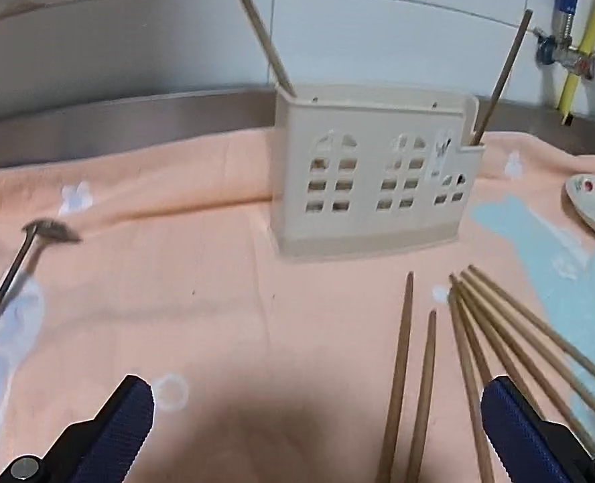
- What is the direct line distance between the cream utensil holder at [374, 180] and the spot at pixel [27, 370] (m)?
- About 0.300m.
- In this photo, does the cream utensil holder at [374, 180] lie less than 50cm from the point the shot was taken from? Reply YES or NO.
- YES.
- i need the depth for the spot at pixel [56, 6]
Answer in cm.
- About 30.6cm.
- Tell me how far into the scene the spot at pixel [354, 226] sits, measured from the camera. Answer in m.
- About 0.356m.
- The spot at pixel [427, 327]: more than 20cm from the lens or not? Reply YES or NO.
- YES.
